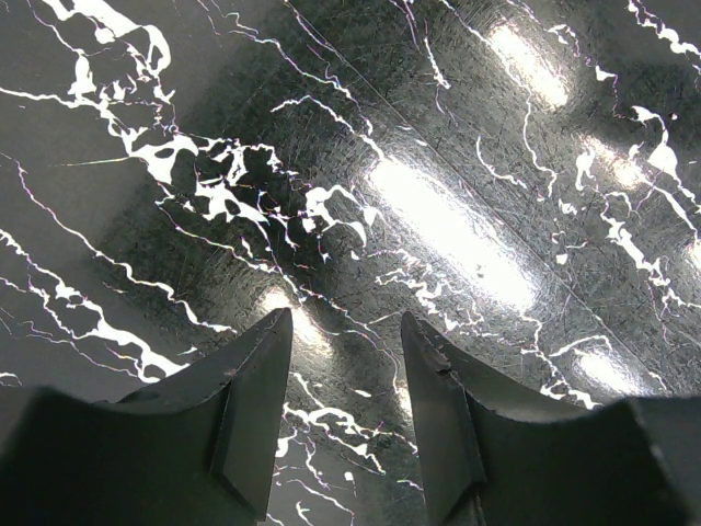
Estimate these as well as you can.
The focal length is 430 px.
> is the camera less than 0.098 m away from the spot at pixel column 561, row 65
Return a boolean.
false
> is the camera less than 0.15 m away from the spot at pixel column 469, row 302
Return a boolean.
false
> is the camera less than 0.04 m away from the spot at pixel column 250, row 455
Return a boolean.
false
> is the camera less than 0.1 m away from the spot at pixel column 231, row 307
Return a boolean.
false
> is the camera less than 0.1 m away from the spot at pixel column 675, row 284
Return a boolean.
false
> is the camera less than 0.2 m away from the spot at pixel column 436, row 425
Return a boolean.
true
